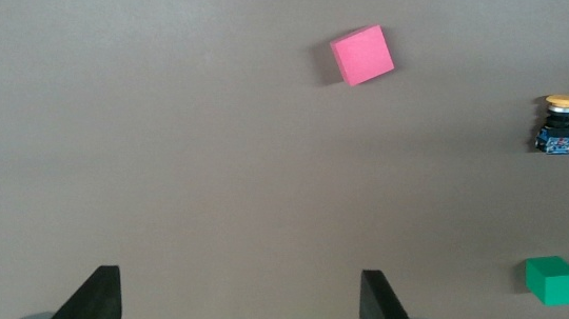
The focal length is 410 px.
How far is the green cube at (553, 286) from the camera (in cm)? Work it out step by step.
Real size: about 7.0 cm
Edges: (553, 257), (553, 304)
Size in the image = 304 - 257 = 47 px
Depth = focal length * real size / size in the image = 410 * 7.0 / 47 = 61.1 cm
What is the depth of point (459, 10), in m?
0.547
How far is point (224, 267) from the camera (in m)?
0.669
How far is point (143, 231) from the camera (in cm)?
66.0
